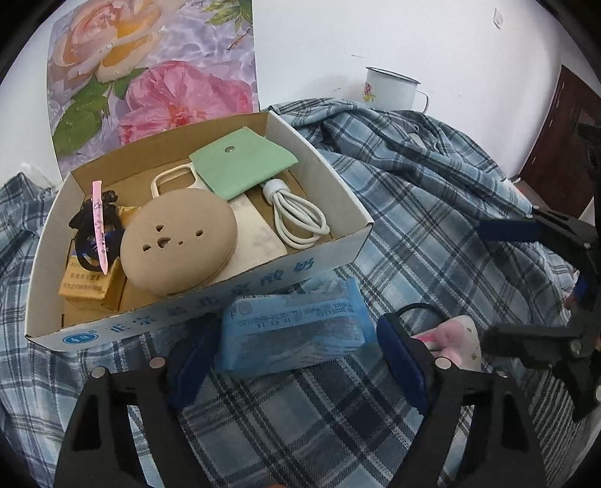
Input: How far away does the plaid cloth located at (431,195) sit from the point where this was shot?
Output: 18.7 centimetres
Input: So which is further, the cardboard box located at (181,309) or the green pouch located at (244,165)?
Output: the green pouch
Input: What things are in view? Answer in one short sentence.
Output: There is an open box holding a round brown object, a green pouch, a coiled white cable and other small items, plus a blue packet, a white mug, a plaid cloth, a floral picture and a gripper.
Input: What's the as-the-crow-flies distance from the green pouch located at (244,165) to point (419,142)?
Output: 30.4 centimetres
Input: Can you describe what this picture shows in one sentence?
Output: A gripper with dark jaws reaches towards a blue plastic packet on a plaid cloth, next to an open cardboard box of small items, with a white mug and a floral picture behind.
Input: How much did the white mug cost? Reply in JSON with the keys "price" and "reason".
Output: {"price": null, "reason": "The photo doesn't show what the mug cost, so I can't tell."}
